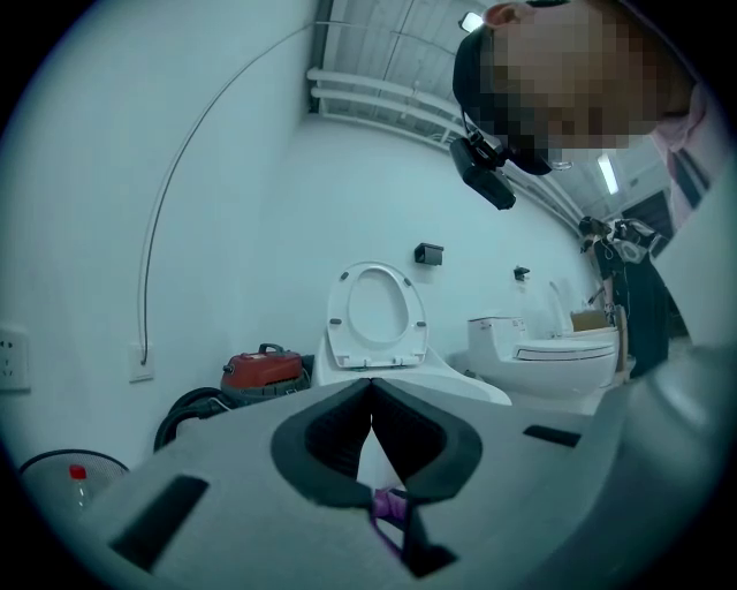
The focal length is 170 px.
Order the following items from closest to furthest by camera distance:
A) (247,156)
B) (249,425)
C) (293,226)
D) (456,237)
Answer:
(249,425) → (247,156) → (293,226) → (456,237)

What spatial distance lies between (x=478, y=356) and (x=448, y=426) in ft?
3.253

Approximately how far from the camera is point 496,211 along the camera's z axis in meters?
1.556

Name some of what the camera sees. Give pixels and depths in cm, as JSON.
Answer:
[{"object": "red vacuum", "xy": [264, 372], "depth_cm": 47.9}]

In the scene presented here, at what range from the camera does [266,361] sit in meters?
0.520

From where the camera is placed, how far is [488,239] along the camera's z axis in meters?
1.402

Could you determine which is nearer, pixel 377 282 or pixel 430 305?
pixel 377 282

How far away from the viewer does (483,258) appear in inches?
52.09

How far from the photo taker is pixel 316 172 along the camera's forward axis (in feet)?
3.686

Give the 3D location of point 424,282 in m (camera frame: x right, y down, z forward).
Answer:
(0.365, -0.078, 1.125)

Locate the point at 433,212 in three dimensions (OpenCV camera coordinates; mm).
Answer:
(521, -666, 1291)

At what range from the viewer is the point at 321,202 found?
1.076m

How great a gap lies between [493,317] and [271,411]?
103.0 cm

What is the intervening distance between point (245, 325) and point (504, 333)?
4.555ft

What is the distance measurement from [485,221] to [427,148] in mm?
1041

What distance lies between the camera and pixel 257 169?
765mm

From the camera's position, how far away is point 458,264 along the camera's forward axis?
48.72 inches
